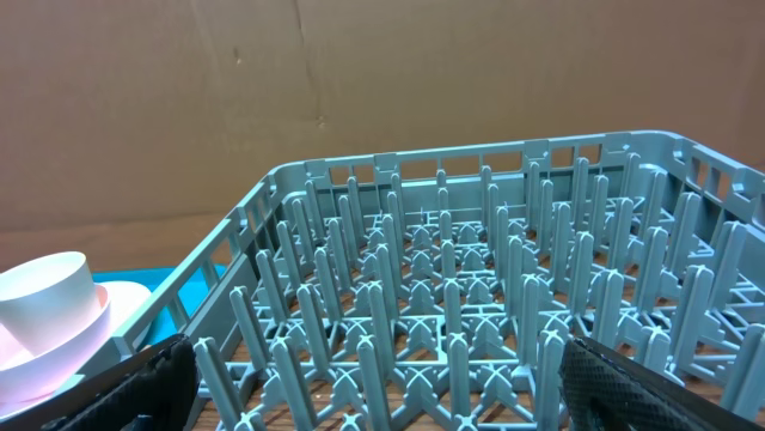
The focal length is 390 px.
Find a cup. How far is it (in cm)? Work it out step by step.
Pixel: (49, 297)
Opposite edges: (32, 260), (60, 341)
Size in pixels = sqrt((60 - 32)^2 + (341 - 260)^2) = 86 px
Actual size: about 7.2 cm
Distance = focal length * actual size / size in pixels = 390 * 7.2 / 86 = 32.7 cm
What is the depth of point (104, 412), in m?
0.064
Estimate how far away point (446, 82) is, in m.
0.545
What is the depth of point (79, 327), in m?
0.322
